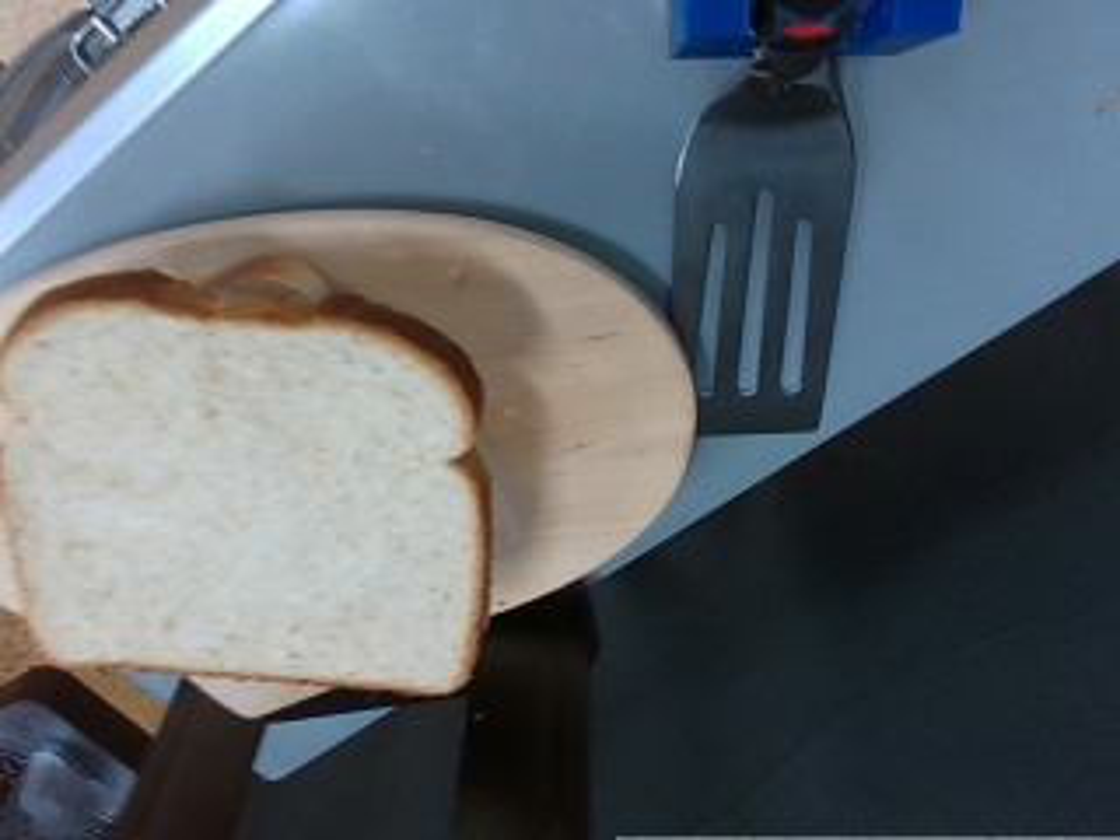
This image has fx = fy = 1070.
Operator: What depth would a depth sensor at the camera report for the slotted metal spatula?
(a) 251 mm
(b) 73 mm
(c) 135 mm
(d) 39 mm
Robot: (a) 251 mm
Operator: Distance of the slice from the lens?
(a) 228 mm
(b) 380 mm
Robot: (a) 228 mm
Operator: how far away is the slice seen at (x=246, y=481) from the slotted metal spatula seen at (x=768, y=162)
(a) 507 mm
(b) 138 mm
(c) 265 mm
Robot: (b) 138 mm
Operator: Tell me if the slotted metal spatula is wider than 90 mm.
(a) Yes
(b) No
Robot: (b) No
